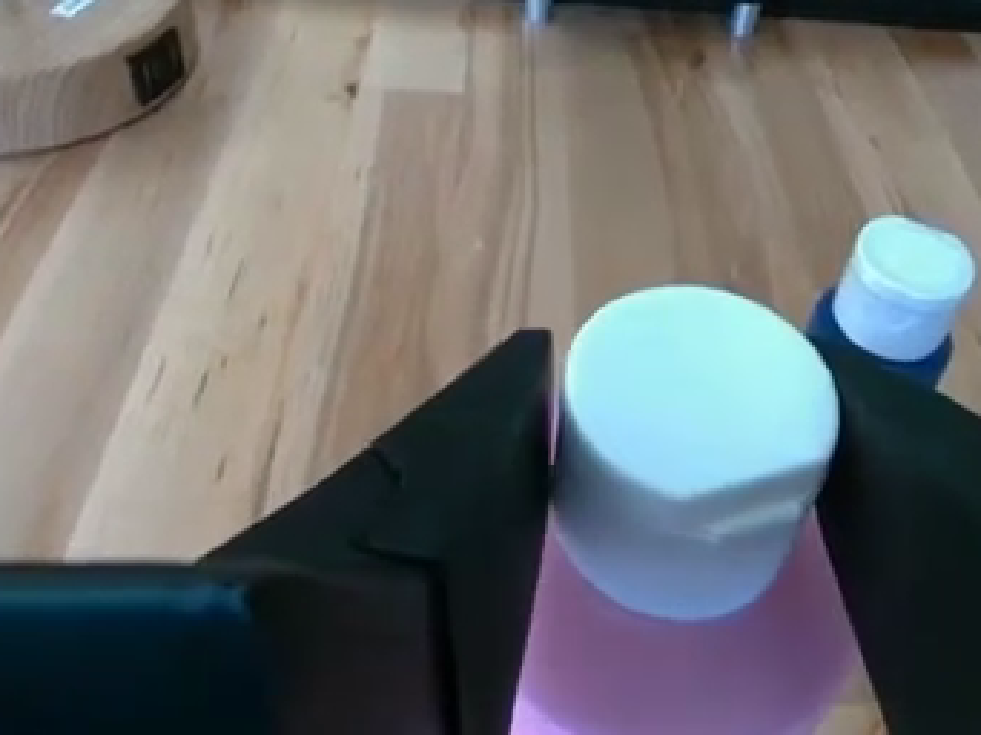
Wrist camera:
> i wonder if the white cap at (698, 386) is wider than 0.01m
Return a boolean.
true
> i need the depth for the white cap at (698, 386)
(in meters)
0.091m
